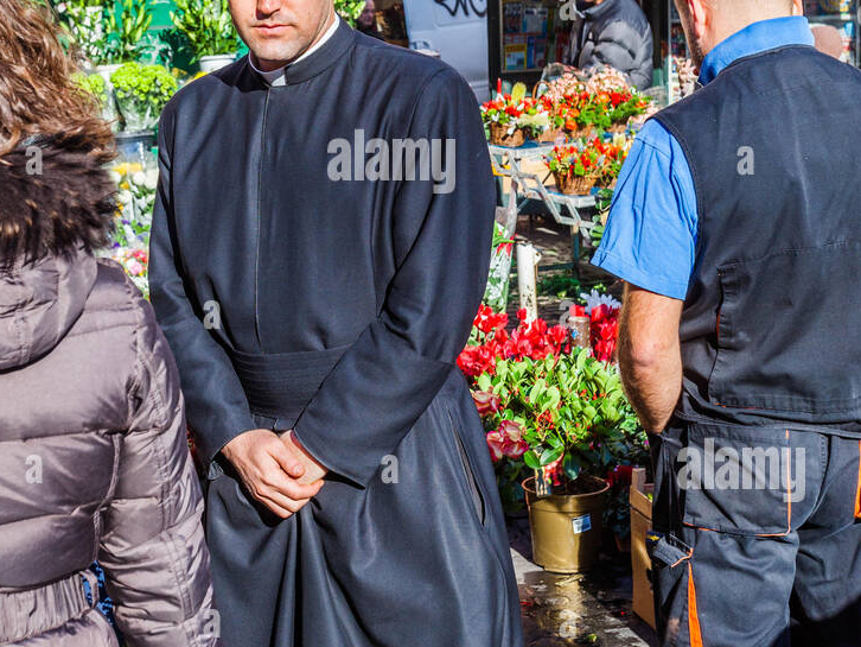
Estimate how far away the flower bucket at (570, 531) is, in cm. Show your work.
Edge pixels: (577, 477), (577, 573)
True size ≈ 33.7 cm
Size in the image = 573 − 477 = 96 px
Focal length ≈ 1400 px
Depth = focal length × true size ÷ size in the image = 1400 × 33.7 ÷ 96 = 491.5 cm
